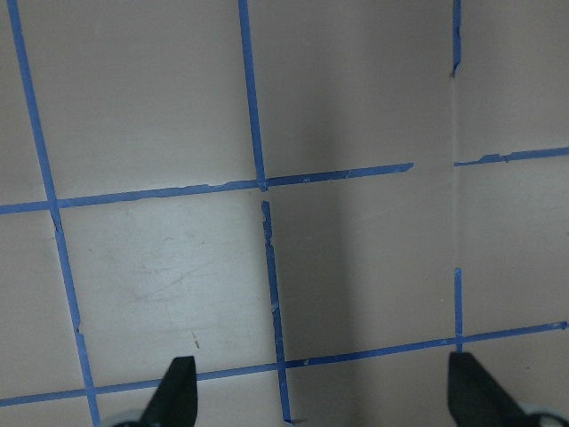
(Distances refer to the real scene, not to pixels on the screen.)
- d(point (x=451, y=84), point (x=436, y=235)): 18.5 cm
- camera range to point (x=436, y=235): 52.7 cm
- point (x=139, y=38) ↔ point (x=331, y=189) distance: 27.4 cm
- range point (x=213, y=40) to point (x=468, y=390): 43.5 cm
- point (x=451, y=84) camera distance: 49.4 cm
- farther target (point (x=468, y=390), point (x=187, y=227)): point (x=187, y=227)
